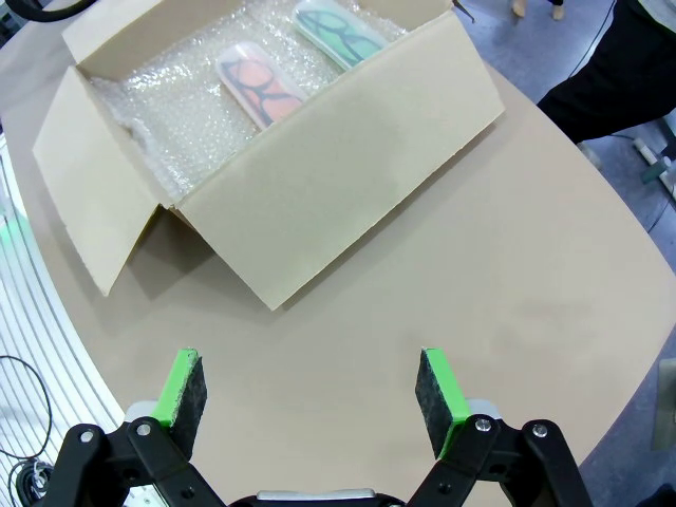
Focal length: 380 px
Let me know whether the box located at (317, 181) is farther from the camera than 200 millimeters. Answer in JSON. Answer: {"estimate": true}
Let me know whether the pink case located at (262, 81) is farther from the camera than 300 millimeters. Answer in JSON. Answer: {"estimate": true}
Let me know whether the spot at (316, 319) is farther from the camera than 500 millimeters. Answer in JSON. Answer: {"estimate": false}
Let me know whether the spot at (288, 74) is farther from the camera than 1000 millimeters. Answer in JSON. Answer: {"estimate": false}
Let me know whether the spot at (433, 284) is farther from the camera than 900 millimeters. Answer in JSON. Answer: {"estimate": false}
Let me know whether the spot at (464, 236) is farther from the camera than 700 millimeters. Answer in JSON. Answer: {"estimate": false}
